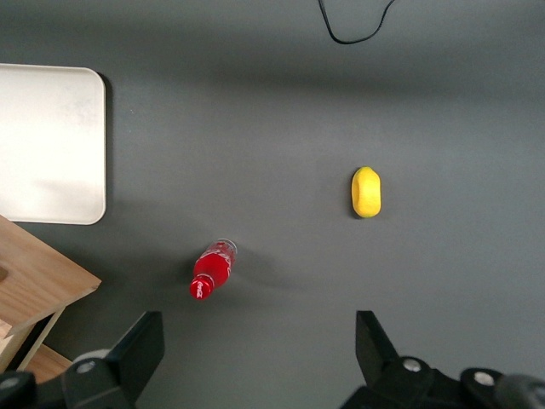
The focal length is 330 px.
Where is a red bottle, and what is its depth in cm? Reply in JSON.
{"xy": [213, 266], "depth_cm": 46.0}
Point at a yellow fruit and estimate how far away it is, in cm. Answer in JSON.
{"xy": [366, 181], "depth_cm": 54.7}
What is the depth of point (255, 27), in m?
0.56
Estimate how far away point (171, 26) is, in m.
0.56
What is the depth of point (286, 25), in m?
0.56
